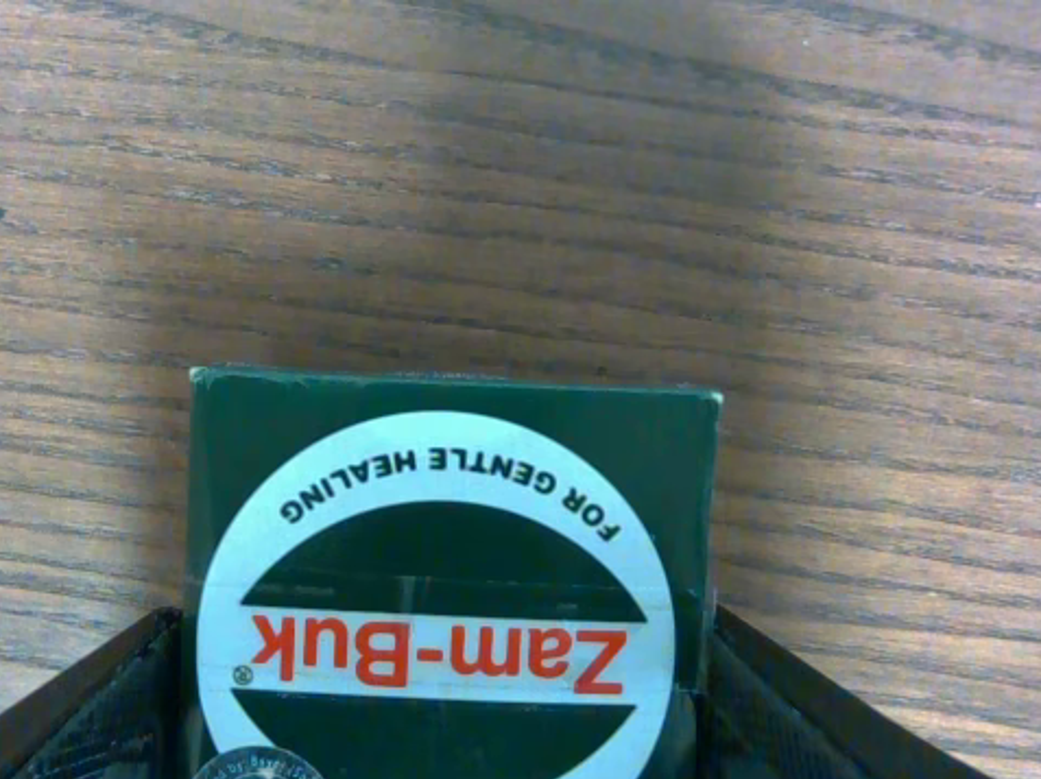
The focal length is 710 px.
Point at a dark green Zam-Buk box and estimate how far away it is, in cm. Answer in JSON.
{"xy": [448, 601], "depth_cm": 8.0}
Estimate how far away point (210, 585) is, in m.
0.080
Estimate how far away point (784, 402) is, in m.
0.109
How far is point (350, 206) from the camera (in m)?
0.109
